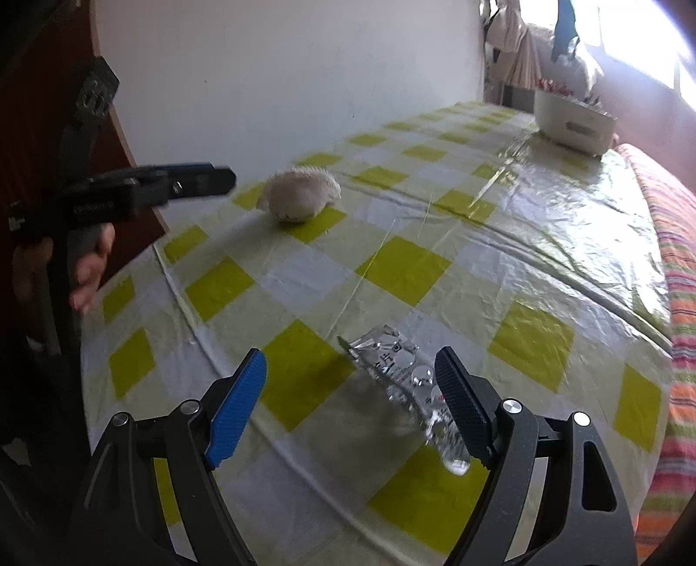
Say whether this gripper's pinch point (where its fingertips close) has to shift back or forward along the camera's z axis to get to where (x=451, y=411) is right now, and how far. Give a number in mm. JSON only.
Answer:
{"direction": "back", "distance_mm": 37}

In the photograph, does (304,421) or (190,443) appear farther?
(304,421)

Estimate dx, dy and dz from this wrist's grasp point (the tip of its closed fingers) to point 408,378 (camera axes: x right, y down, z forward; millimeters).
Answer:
(31, 15, 10)

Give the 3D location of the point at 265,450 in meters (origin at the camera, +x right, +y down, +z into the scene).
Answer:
(-0.047, 0.091, 0.122)

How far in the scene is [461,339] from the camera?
0.155 m

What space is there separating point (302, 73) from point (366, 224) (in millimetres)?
518

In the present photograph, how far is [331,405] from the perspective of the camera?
138mm

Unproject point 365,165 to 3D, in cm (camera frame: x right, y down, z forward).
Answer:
(2.1, -16.2, 33.7)

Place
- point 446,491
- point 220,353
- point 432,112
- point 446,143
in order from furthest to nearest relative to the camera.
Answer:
point 432,112
point 446,143
point 220,353
point 446,491

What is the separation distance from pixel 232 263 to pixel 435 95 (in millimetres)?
1030

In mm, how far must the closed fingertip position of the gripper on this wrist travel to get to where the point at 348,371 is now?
26

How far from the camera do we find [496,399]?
0.250 feet

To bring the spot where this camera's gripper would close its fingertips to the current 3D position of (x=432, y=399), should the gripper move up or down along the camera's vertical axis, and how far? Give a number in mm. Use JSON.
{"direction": "down", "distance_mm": 25}

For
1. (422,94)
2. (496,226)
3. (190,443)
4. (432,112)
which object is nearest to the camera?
(190,443)

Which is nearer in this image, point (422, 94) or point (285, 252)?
point (285, 252)

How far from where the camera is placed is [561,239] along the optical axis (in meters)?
0.202

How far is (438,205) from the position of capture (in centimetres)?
25.5

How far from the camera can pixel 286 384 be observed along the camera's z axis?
14.9 cm

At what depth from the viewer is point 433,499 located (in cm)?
9.5

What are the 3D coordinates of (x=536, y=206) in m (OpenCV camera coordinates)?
(0.213, -0.091, 0.242)

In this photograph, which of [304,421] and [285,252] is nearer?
[304,421]

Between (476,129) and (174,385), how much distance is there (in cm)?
62.5

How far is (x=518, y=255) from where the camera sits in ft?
0.641

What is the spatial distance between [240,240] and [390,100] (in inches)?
29.19

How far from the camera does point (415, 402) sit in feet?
0.428

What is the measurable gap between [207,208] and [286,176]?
7.04 inches

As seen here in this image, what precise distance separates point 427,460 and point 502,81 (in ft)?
5.867
